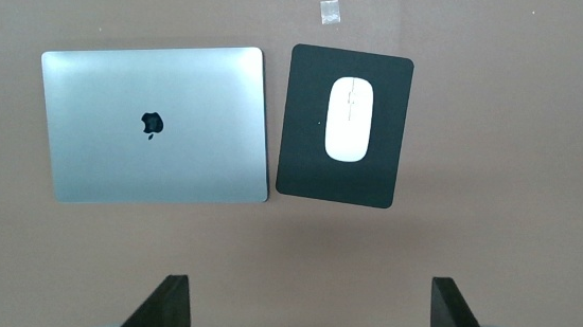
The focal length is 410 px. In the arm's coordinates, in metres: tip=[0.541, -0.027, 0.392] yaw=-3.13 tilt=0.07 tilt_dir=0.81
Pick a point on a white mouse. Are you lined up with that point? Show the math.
White mouse: at (351, 95)
Spot straight below the gripper: (344, 136)
Gap right in the picture ≈ 0.010 m
Gap up in the picture ≈ 0.055 m
Picture right, in the arm's axes = (cos(yaw), sin(yaw)) = (cos(-3.13), sin(-3.13)) = (-1.000, -0.012)
Picture up, in the arm's axes = (-sin(yaw), cos(yaw)) = (0.012, -1.000)
Move = gap right × picture right + gap up × picture up = 0.010 × (-1.000, -0.012) + 0.055 × (0.012, -1.000) = (-0.009, -0.055) m
New position = tip + move = (0.541, -0.027) + (-0.009, -0.055) = (0.532, -0.082) m
Length of the move = √((-0.009)² + (-0.055)²) = 0.056 m
Lined up (within 0.02 m)? 0.056 ≥ 0.02, so no
